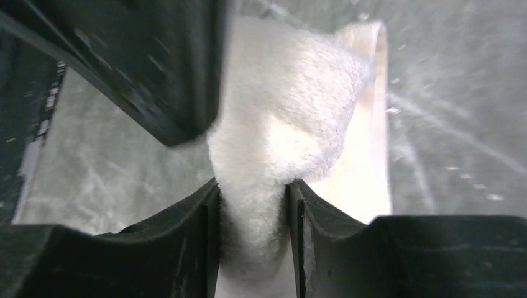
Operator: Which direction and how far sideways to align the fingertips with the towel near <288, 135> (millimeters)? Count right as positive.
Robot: +15
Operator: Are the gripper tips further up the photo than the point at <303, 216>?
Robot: yes
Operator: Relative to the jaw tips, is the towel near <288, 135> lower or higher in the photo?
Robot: higher
